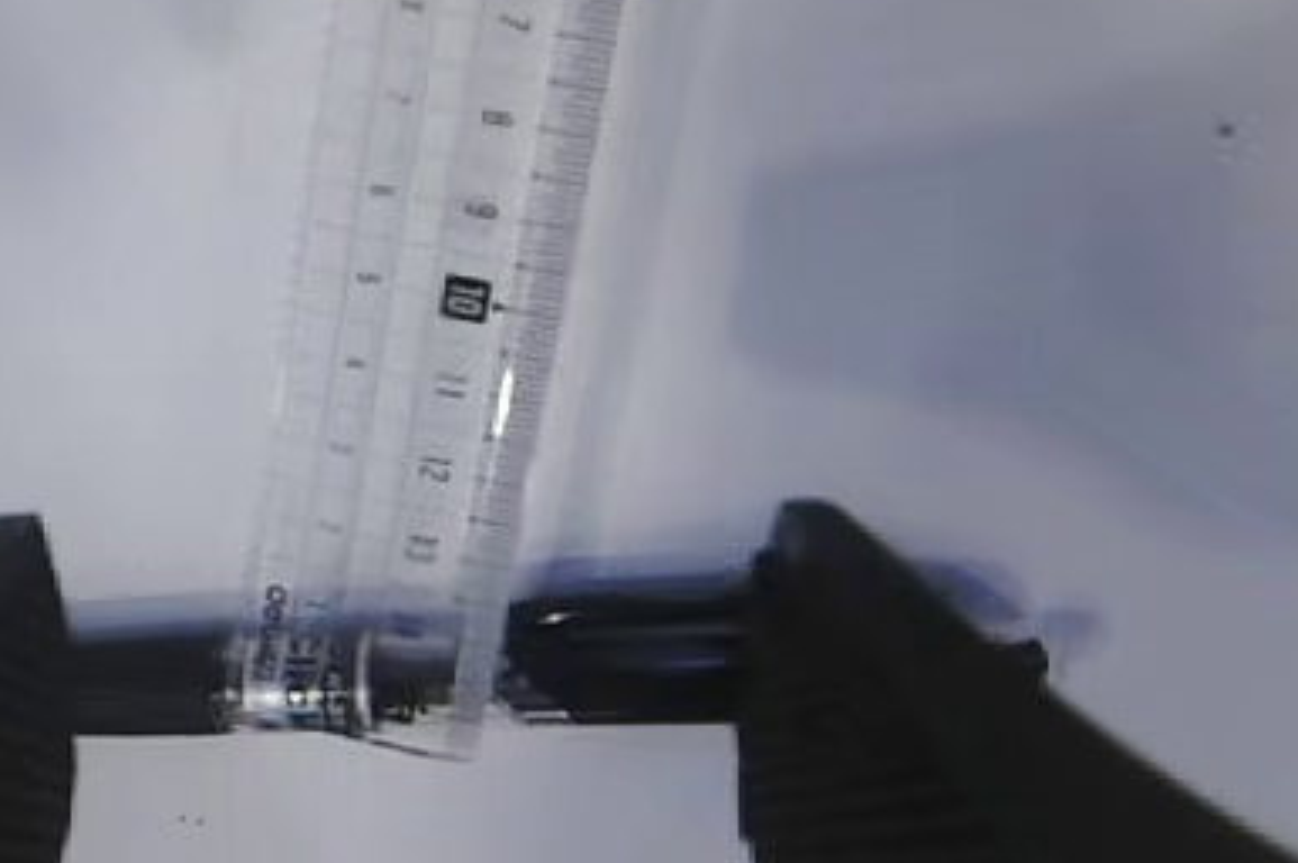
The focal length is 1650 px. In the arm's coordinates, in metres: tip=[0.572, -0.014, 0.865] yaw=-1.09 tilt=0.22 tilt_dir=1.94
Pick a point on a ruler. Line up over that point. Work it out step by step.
Ruler: pixel (477, 139)
Spot straight below the gripper: (507, 220)
Error right in the picture: about -0.004 m
Error up in the picture: about 0.008 m
Picture right, in the arm's axes = (cos(yaw), sin(yaw)) = (cos(-1.09), sin(-1.09)) = (0.462, -0.887)
Picture up, in the arm's axes = (-sin(yaw), cos(yaw)) = (0.887, 0.462)
Move = error right * picture right + error up * picture up = -0.004 * (0.462, -0.887) + 0.008 * (0.887, 0.462) = (0.005, 0.007) m
New position = tip + move = (0.572, -0.014) + (0.005, 0.007) = (0.577, -0.007) m
Distance to move = sqrt(0.005^2 + 0.007^2) = 0.009 m
Already lined up (within 0.02 m)? 0.009 < 0.02, so yes
